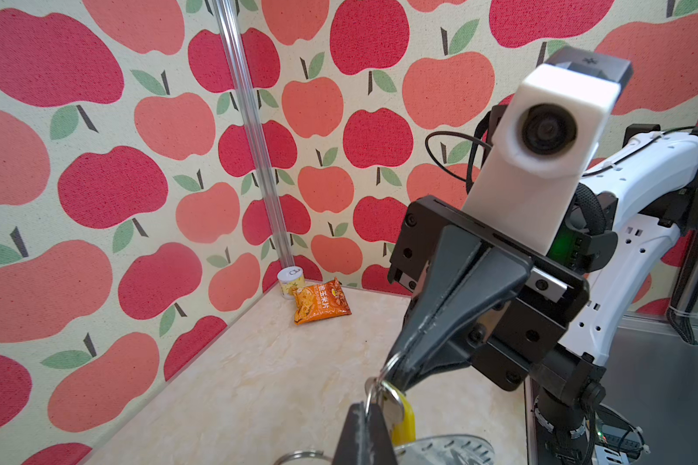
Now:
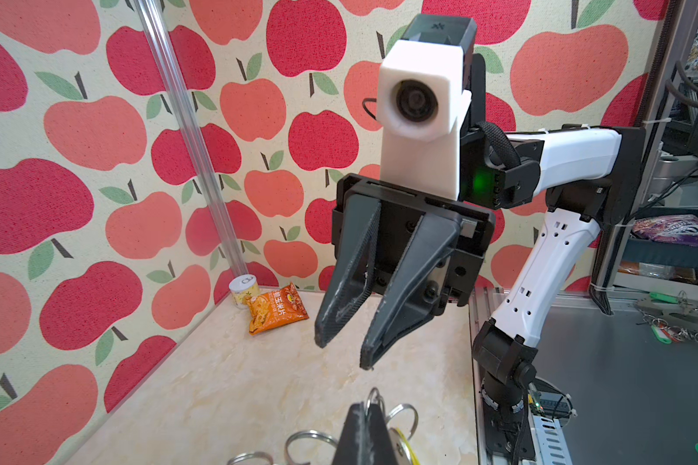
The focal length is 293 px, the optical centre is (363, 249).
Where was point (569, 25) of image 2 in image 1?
[664, 13]
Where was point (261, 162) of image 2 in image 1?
[315, 159]
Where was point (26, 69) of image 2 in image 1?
[124, 67]
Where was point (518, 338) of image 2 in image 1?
[587, 356]
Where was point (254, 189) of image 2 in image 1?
[306, 185]
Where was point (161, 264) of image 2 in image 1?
[219, 250]
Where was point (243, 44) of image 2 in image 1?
[307, 44]
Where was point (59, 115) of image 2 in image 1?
[146, 108]
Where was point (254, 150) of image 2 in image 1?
[310, 146]
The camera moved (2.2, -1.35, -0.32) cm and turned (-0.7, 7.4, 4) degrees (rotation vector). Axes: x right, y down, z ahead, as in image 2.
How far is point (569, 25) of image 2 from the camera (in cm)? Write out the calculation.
Match in image 1: (664, 13)
Lens distortion: small, but non-square pixels can throw off triangulation
Depth ≈ 51.6 cm
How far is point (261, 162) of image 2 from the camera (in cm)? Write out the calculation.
Match in image 1: (315, 159)
Lens distortion: small
With the camera's turn undone = (315, 159) rotated by (0.7, -7.4, -4) degrees = (268, 157)
Disparity in x = 268 - 261 = 7 px, too small to triangulate
Depth ≈ 80.3 cm
